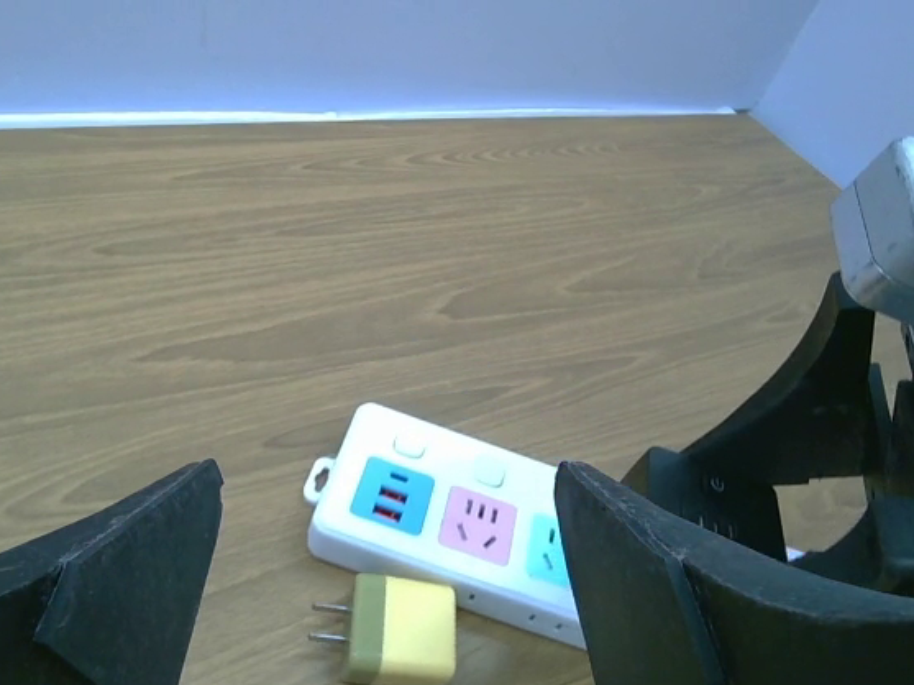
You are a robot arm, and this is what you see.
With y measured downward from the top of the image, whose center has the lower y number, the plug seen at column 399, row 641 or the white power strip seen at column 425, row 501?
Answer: the white power strip
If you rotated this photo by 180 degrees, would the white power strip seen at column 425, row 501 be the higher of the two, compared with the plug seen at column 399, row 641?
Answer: no
